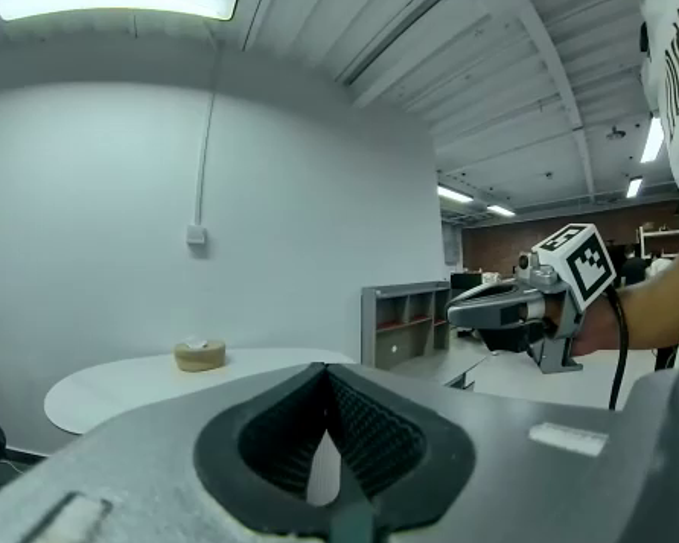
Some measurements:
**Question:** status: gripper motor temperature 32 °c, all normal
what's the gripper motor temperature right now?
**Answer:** the gripper motor is at 32 °c.

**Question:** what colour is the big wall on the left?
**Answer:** white

**Question:** From where this photo was taken, how far away is the spot at pixel x=443, y=288 (centimetres)? Return JSON.
**Answer:** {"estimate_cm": 185.8}

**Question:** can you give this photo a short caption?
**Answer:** gripper's view of a workshop room

**Question:** Depth reading at the small round box seen at x=200, y=355 (centimetres)? Return JSON.
**Answer:** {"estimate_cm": 81.3}

**Question:** Going by depth from the camera, is the spot at pixel x=212, y=134 the nearer one relative to the spot at pixel x=124, y=256? Return JSON.
**Answer:** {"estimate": false}

**Question:** So how far is the small round box seen at x=200, y=355 from the spot at pixel x=130, y=180 (centimetres)? Return JSON.
**Answer:** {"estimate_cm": 90.0}

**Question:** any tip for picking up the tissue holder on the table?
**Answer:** grip its sides gently, keep it upright

